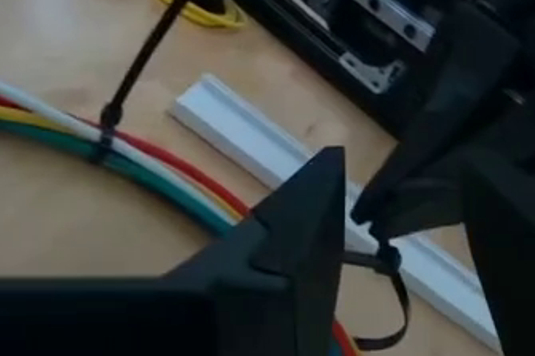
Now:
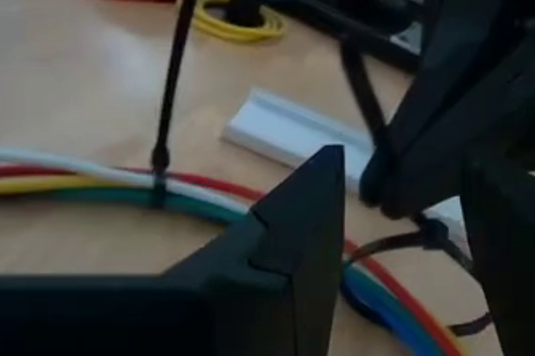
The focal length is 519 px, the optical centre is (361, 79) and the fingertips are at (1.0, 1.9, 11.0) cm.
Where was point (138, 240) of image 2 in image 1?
[68, 190]
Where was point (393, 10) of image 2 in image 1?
[383, 44]
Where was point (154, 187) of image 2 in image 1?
[99, 142]
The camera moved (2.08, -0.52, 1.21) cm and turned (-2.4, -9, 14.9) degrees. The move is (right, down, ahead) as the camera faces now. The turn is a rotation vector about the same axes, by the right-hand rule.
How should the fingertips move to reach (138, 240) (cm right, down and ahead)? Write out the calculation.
Same point in image 1: (68, 190)
Lens distortion: small
With the camera's turn undone = (68, 190) rotated by (2.4, 9, -14.9) degrees = (201, 217)
Disparity in x = 201 − 138 = 63 px
Pixels from centre = 201 − 361 = -160 px
Depth = (focal length × move right − pixels from centre × move ahead) ÷ disparity = (519 × 2.08 − (-160) × 1.21) ÷ 63 = (1079.52 − (-193.6)) ÷ 63 = 1273.12 ÷ 63 = 20.2 cm
Right of the camera = (x − centre x) × depth ÷ focal length = (138 − 361) × 20.2 ÷ 519 = -8.7 cm
Down from the camera = (y − centre y) × depth ÷ focal length = (240 − 79) × 20.2 ÷ 519 = 6.3 cm
From the fingertips = (right, down, depth) − fingertips = (-8.7, 6.3, 20.2) − (1.0, 1.9, 11.0) = (-9.7, 4.4, 9.2) cm
Between the fingers? no
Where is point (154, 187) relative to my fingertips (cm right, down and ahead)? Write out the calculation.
Same point in image 1: (99, 142)
Lens distortion: small
With the camera's turn undone = (99, 142) rotated by (2.4, 9, -14.9) degrees = (215, 168)
Disparity in x = 215 − 154 = 61 px
Pixels from centre = 215 − 361 = -146 px
Depth = (focal length × move right − pixels from centre × move ahead) ÷ disparity = (519 × 2.08 − (-146) × 1.21) ÷ 61 = (1079.52 − (-176.66)) ÷ 61 = 1256.18 ÷ 61 = 20.6 cm
Right of the camera = (x − centre x) × depth ÷ focal length = (154 − 361) × 20.6 ÷ 519 = -8.2 cm
Down from the camera = (y − centre y) × depth ÷ focal length = (187 − 79) × 20.6 ÷ 519 = 4.3 cm
From the fingertips = (right, down, depth) − fingertips = (-8.2, 4.3, 20.6) − (1.0, 1.9, 11.0) = (-9.2, 2.4, 9.6) cm
Between the fingers? no
